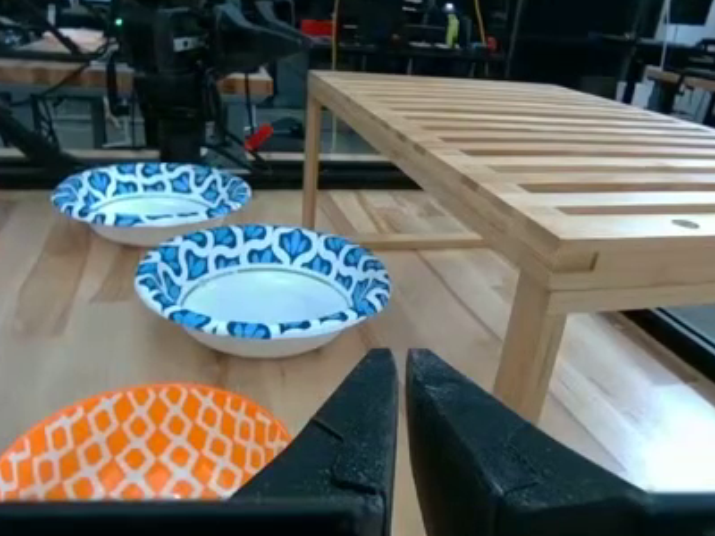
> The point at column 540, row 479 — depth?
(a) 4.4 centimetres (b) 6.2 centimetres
b
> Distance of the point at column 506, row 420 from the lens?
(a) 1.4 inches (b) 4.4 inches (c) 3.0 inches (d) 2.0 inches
c
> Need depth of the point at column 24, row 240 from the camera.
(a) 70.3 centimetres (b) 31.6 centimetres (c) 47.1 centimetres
c
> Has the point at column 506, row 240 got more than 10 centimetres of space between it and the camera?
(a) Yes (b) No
a
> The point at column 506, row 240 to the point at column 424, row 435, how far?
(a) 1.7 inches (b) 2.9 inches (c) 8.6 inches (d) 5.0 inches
d
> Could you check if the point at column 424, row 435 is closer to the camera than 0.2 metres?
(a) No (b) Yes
b
